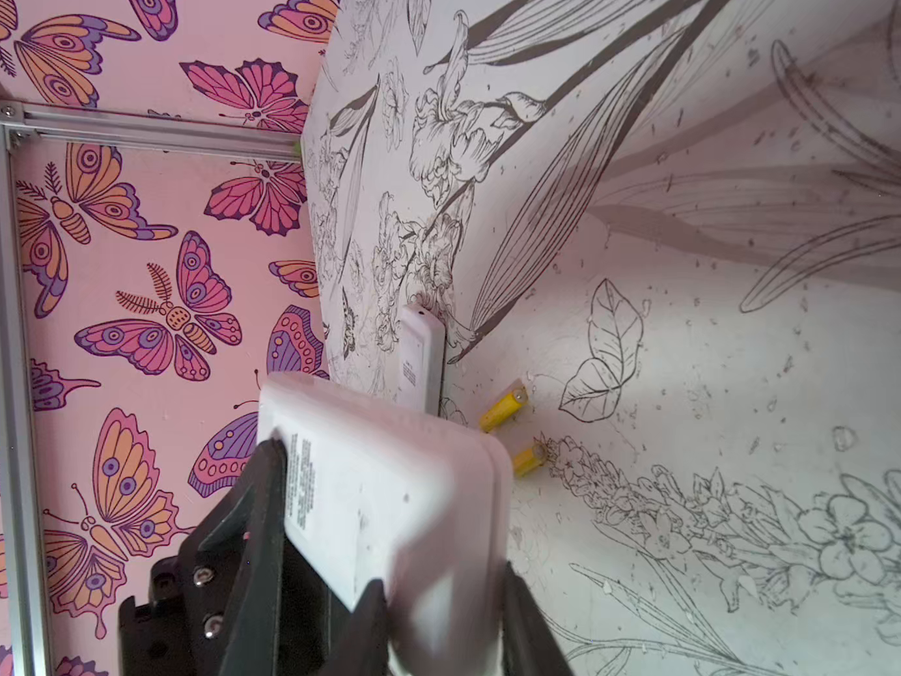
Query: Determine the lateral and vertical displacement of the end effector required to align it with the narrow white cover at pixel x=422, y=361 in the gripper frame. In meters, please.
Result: 0.012 to the left / 0.065 down
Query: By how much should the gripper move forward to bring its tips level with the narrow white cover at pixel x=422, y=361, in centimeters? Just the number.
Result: 22.7
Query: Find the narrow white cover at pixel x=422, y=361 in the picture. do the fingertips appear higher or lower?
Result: lower
